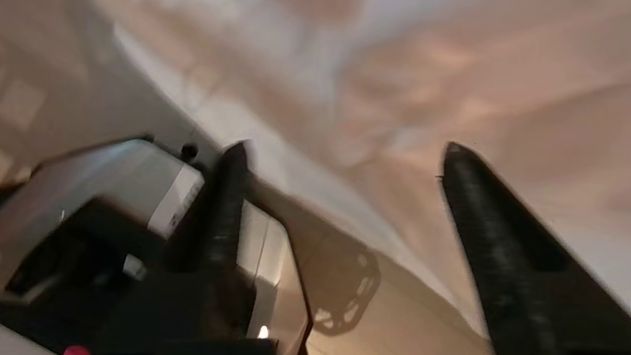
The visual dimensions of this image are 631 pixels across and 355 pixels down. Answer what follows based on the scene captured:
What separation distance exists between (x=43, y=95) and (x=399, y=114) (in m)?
0.828

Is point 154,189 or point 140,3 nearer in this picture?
point 140,3

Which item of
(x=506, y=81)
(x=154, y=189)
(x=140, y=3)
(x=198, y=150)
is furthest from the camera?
(x=198, y=150)

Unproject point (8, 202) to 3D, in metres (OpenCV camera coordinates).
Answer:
(-0.471, 0.037, 0.614)

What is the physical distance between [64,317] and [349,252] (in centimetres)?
54.5

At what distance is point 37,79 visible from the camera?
775 mm

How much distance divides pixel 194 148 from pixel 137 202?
173mm

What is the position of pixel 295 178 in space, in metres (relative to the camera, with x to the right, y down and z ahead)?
(-0.022, 0.001, 0.452)

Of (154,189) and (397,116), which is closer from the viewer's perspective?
(397,116)

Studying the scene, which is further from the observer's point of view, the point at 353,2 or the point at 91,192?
the point at 91,192

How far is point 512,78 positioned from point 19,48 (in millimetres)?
916

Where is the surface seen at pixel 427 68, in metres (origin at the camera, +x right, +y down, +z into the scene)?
(0.055, -0.053, 0.193)

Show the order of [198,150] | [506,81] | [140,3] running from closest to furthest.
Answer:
1. [506,81]
2. [140,3]
3. [198,150]

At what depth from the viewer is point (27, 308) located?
1.238 ft

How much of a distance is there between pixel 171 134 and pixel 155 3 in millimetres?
536

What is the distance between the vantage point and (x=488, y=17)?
0.182m

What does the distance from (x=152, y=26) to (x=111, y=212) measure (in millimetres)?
401

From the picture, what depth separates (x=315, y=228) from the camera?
0.830 m

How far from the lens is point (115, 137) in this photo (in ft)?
2.588

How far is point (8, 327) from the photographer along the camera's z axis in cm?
35.2

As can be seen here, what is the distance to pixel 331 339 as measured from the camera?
0.874 meters

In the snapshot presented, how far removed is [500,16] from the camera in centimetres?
18.1

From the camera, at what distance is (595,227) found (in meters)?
0.200
